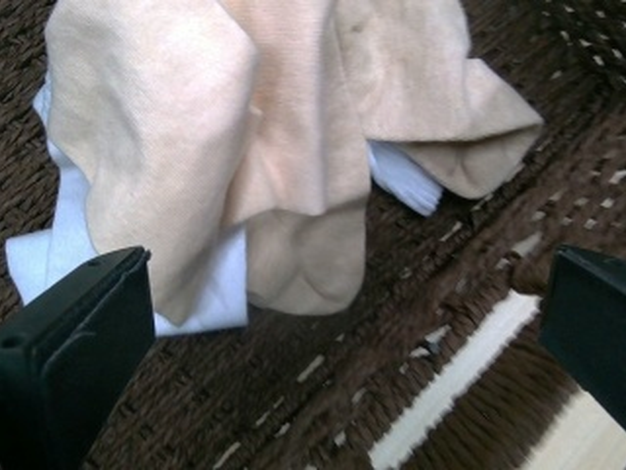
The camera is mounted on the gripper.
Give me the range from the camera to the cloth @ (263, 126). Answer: 0.149 m
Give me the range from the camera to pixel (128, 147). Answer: 0.122 m
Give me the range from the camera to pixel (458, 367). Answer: 0.143 m
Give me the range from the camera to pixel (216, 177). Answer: 0.127 m
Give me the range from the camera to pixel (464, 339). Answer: 0.150 m
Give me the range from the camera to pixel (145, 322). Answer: 0.089 m
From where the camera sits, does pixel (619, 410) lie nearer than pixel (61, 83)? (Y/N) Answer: Y
